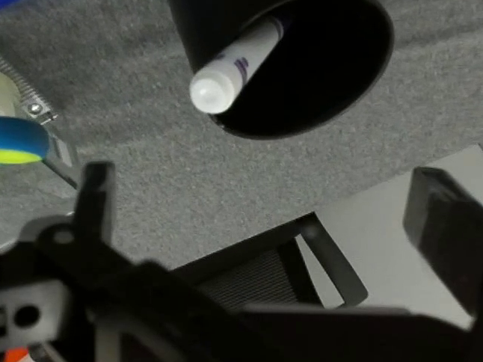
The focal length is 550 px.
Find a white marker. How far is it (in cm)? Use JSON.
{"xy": [219, 81], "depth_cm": 18.5}
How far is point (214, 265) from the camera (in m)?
1.08
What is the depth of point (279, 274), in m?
1.05
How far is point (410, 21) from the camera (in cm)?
38.0
